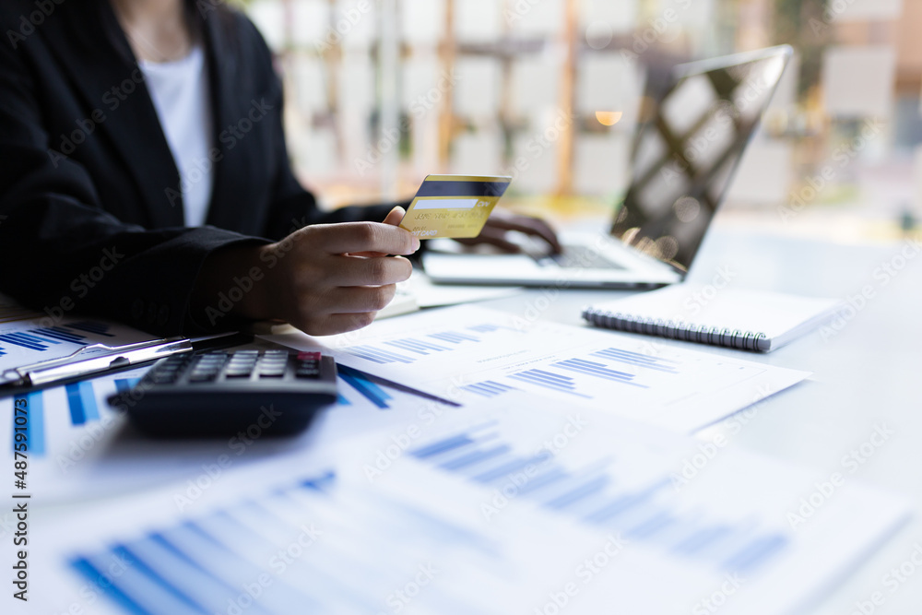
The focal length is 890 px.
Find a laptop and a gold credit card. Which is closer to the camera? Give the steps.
Laptop: pixel (655, 189), depth ≈ 95.7 cm
Gold credit card: pixel (454, 205), depth ≈ 64.1 cm
Compare the depths: 64.1 < 95.7
Closer: gold credit card
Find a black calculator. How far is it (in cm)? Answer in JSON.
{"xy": [230, 394], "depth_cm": 46.0}
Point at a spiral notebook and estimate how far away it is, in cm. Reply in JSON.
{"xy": [715, 315], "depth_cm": 69.3}
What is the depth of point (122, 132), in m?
0.941
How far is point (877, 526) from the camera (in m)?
0.405
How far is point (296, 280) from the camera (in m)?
0.613
